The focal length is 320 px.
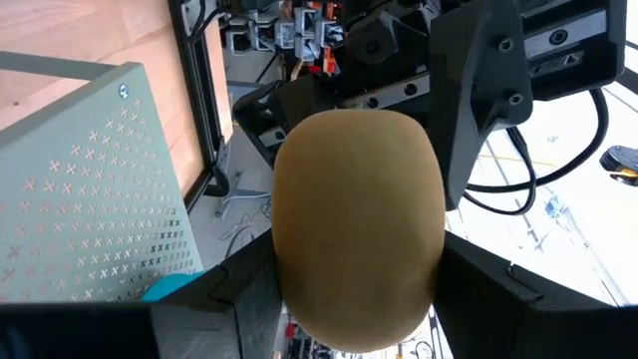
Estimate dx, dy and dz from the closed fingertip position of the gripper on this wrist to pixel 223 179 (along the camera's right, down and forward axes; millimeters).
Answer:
(-230, -23, 620)

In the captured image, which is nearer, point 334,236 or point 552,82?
point 334,236

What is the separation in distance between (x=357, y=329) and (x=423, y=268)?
0.024m

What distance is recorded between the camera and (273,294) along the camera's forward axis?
3.31 inches

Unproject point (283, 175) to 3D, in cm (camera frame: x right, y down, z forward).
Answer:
(-1.0, -0.2, 8.5)

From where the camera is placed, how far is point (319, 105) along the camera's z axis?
0.151 meters

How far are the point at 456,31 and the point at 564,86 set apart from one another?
2.76 inches

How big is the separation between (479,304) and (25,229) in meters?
0.195

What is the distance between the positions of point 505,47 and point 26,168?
0.212 metres

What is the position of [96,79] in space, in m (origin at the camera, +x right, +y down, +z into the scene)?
(-0.138, -0.063, 0.196)

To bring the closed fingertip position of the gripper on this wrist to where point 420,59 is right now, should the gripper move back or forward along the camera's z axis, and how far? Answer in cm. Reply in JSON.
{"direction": "forward", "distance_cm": 4.1}

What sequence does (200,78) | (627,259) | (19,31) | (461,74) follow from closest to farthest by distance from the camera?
1. (461,74)
2. (19,31)
3. (200,78)
4. (627,259)

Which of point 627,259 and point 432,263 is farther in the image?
point 627,259

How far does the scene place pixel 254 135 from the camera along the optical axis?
190 millimetres

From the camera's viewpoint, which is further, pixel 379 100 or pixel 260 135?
pixel 260 135

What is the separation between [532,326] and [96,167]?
0.728 feet

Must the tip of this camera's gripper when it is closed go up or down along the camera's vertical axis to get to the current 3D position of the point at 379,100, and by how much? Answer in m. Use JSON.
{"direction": "up", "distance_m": 0.059}

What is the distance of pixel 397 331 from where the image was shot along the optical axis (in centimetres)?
8.5

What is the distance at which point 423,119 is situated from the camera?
6.29 inches

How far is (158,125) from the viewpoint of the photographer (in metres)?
0.249

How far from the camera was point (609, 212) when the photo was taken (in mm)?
2501

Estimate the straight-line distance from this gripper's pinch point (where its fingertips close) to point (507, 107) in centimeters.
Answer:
8.2

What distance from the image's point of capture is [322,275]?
0.267 feet

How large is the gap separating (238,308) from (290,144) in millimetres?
43

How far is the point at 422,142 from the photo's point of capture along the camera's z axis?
0.273 ft

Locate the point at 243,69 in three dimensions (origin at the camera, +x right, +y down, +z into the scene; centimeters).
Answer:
(-68.8, -100.1, 287.7)

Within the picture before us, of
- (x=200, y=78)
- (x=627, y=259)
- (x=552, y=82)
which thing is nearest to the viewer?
(x=552, y=82)
